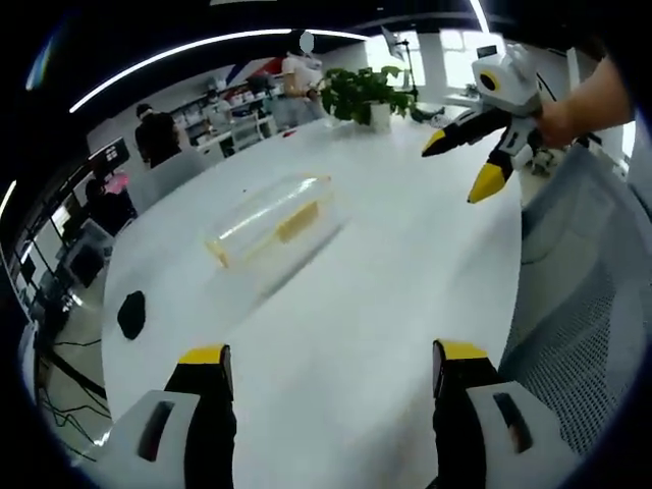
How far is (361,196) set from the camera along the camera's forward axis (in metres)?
0.383

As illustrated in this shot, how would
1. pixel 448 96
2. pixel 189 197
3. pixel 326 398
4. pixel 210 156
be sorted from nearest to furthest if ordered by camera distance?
pixel 326 398 → pixel 189 197 → pixel 210 156 → pixel 448 96

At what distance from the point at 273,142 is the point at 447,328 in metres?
1.059

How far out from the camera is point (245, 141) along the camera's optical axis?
263.0 cm

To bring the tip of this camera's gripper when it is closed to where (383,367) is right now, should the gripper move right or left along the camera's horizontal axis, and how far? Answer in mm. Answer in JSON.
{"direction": "right", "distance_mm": 48}

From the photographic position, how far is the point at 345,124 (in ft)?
3.130

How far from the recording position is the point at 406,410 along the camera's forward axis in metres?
0.128

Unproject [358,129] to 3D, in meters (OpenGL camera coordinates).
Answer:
(0.115, 0.487, -0.819)

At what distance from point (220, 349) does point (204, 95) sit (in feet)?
18.556

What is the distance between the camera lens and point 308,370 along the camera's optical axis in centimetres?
17.3

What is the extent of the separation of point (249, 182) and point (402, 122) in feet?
2.449

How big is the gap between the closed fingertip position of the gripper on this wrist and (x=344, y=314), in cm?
9.2

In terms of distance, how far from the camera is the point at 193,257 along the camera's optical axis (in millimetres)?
343

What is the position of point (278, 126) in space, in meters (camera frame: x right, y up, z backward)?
(-0.556, 1.256, -2.007)

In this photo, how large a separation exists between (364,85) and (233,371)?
869mm

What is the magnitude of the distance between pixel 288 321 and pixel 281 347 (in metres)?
0.031

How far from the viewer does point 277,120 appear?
1.999 m

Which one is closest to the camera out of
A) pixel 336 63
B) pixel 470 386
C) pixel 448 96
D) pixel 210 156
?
pixel 470 386

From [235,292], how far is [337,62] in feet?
19.528

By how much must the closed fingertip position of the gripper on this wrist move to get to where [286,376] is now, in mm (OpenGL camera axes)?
(-38, -71, -46)

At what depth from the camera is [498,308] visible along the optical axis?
17.1 cm

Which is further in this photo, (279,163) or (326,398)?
(279,163)

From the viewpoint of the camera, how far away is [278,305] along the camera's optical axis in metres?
0.235

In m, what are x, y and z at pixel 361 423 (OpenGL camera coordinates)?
(0.024, -0.142, -0.128)

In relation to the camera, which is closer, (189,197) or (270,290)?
(270,290)

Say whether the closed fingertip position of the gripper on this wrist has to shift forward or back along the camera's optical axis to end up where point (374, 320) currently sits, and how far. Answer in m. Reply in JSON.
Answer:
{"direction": "forward", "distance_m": 0.076}
